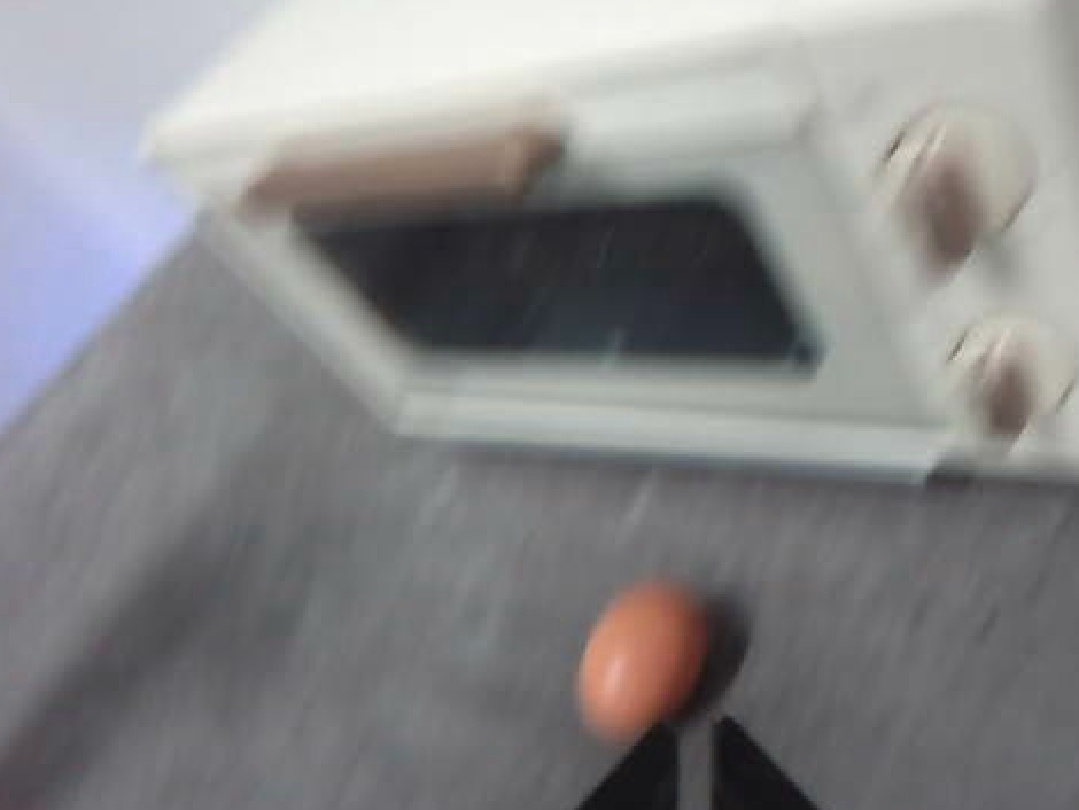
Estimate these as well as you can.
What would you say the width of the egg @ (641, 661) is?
4.0 centimetres

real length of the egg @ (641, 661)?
6.0 centimetres

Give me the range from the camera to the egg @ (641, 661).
36.0 centimetres

